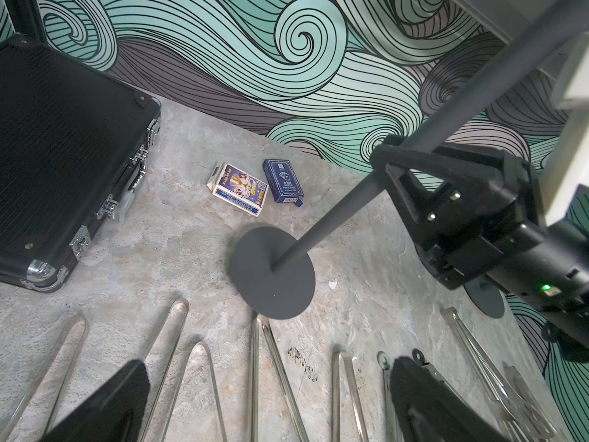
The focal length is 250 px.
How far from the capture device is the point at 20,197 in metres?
0.238

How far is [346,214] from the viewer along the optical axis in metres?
0.253

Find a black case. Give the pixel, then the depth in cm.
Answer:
[15,161], 25.1 cm

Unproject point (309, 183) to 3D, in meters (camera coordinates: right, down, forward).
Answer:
(0.030, -0.077, 0.567)

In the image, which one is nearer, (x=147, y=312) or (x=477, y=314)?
(x=147, y=312)

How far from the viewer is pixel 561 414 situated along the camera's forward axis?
2.070 ft

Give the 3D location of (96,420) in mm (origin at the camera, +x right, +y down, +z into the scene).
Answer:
(-53, 50, 60)

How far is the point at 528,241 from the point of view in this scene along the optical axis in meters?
0.150

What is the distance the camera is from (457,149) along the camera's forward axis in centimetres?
19.3

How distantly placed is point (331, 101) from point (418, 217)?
42.5cm

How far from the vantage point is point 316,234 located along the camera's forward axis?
0.951ft

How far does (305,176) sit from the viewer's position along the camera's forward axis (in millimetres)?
574

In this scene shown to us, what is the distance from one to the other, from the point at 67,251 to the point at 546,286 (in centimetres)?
41.0

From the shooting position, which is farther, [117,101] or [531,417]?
[531,417]

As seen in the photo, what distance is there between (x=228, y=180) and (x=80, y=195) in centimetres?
21.8

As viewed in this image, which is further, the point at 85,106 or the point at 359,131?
the point at 359,131

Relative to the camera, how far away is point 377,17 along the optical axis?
0.446m

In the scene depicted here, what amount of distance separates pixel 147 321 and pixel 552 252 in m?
0.380
